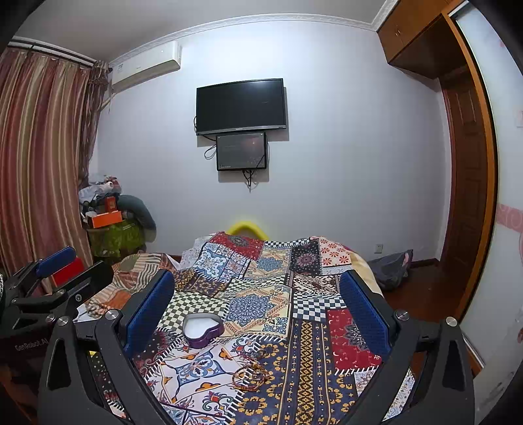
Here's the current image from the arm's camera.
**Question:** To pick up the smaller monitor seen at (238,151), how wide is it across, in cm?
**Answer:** 39.0 cm, roughly.

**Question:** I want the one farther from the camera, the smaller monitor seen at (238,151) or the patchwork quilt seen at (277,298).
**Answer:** Farther: the smaller monitor

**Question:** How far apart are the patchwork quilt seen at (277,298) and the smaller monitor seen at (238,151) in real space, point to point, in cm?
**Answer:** Best guess: 123.7 cm.

